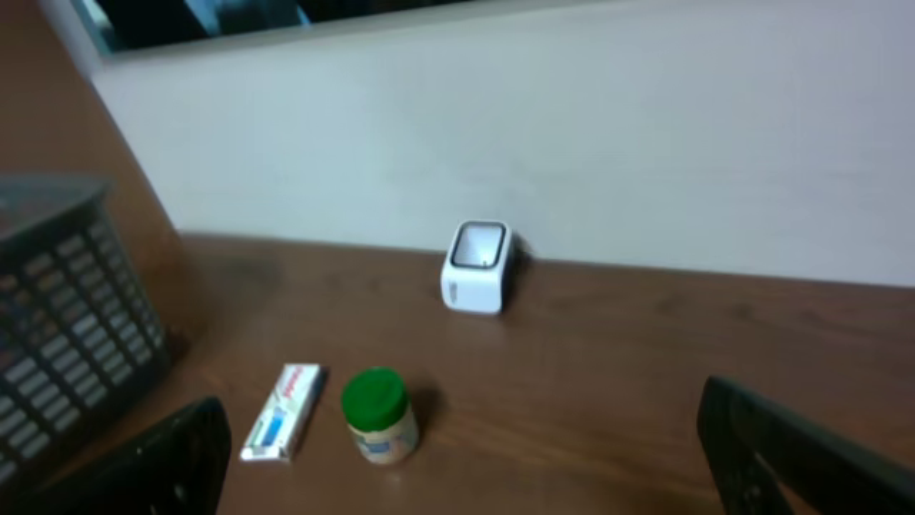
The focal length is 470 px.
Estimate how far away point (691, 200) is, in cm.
60.3
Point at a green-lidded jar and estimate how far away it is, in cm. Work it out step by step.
Position in the image: (376, 399)
Edges: (364, 370), (395, 461)
Size in the image = √((395 − 364)² + (461 − 370)²) = 96 px
Physical size ≈ 9.8 cm
Distance from the camera = focal length × physical size / size in the image = 470 × 9.8 / 96 = 48.0 cm
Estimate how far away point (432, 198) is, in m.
0.759
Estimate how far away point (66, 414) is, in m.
0.551
